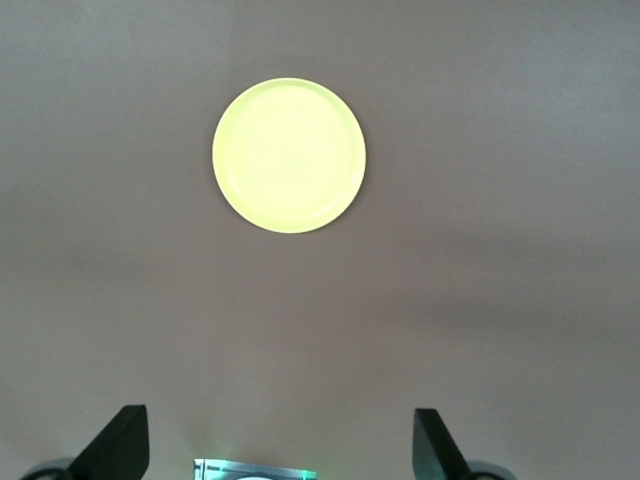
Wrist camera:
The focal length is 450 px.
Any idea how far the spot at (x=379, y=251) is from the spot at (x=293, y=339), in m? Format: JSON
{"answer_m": 0.177}
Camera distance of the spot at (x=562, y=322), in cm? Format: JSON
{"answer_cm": 63.0}
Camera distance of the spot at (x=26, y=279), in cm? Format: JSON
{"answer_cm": 61.7}
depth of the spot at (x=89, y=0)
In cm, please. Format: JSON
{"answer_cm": 52.0}
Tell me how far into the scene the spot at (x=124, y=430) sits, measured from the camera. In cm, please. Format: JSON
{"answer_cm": 12.8}
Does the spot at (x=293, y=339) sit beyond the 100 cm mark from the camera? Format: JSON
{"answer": false}
